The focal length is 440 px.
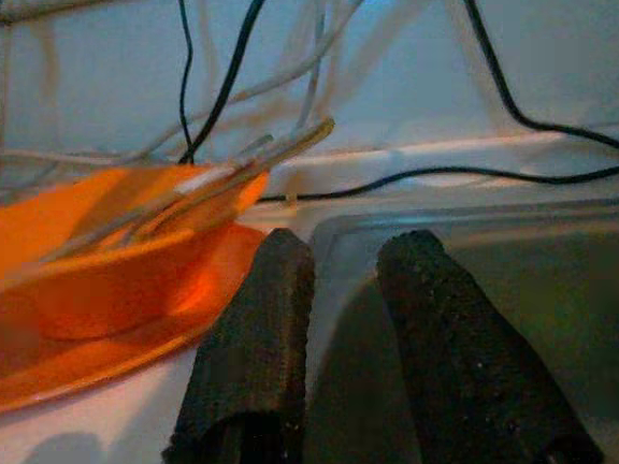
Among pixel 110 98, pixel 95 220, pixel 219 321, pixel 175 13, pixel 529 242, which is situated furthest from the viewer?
pixel 110 98

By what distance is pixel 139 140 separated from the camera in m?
0.40

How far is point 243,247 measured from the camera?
0.28 meters

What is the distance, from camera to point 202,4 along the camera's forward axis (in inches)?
13.06

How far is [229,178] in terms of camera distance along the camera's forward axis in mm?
252

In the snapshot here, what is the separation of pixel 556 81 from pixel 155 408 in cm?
32.2

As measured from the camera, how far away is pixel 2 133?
0.43 m

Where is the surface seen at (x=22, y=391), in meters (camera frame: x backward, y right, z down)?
(-0.190, -0.125, 0.070)

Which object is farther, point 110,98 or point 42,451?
point 110,98

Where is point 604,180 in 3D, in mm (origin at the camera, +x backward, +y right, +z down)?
(-306, 213, -37)

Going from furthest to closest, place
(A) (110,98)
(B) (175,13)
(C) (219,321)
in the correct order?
(A) (110,98), (B) (175,13), (C) (219,321)

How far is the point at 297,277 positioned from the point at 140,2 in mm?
354

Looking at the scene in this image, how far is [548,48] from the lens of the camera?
0.960 ft

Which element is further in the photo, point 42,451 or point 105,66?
point 105,66

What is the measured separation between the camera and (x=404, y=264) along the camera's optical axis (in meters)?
0.09

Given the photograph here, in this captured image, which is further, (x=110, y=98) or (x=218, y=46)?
(x=110, y=98)

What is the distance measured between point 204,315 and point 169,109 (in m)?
0.22

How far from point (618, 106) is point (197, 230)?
303mm

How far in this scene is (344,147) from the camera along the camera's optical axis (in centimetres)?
36.2

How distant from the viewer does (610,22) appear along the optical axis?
27.9 centimetres

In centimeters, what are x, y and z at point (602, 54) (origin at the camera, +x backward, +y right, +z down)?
(-28.8, 20.0, -12.2)

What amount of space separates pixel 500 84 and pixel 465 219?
0.345 ft
